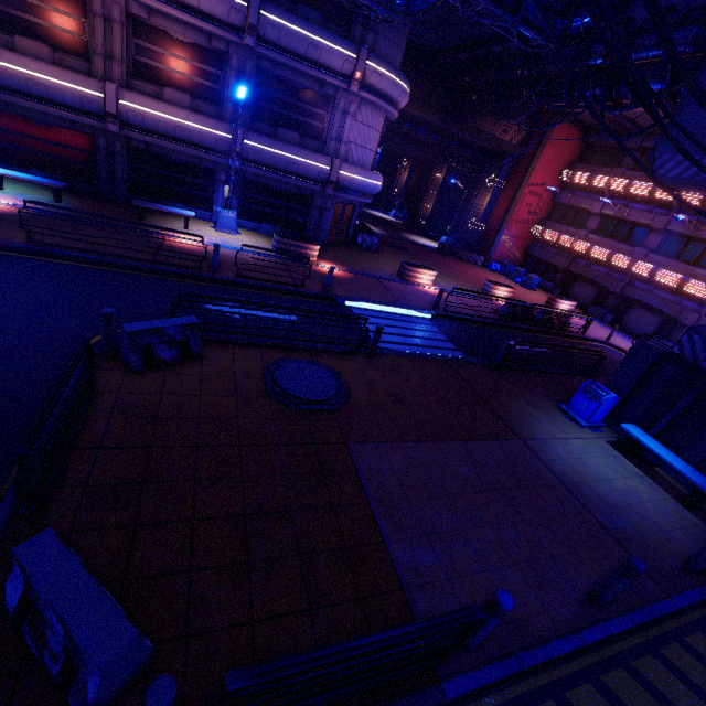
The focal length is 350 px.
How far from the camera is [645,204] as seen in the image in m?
25.1

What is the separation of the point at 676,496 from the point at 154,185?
76.1 ft

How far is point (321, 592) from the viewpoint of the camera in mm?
4621

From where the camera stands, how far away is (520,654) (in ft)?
15.4

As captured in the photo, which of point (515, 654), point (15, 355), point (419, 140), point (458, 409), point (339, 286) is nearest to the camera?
point (515, 654)

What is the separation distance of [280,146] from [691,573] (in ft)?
66.4

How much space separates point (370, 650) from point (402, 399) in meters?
6.32

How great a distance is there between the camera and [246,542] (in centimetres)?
490

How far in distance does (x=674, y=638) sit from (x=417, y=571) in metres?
4.56

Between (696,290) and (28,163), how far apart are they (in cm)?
3590

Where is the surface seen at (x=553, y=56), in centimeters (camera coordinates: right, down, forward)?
(964, -1426, 1700)

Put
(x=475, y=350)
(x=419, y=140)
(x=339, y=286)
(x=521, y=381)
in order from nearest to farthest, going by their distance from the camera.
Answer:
(x=521, y=381), (x=475, y=350), (x=339, y=286), (x=419, y=140)

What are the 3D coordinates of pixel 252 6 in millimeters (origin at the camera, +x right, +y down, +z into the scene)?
(-4025, -13836, 14078)

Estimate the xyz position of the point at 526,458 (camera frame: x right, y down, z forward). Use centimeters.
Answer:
(422, 256, 858)

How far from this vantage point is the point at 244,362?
28.2ft

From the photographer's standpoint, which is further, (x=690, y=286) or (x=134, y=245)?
(x=690, y=286)

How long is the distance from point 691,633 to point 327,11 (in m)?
23.5

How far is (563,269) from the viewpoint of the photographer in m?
30.0

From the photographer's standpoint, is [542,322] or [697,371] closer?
[697,371]

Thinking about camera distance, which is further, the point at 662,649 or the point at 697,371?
the point at 697,371

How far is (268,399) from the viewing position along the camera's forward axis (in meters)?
7.65

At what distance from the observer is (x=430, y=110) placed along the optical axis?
26.2 metres

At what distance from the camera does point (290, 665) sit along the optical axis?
2.88m
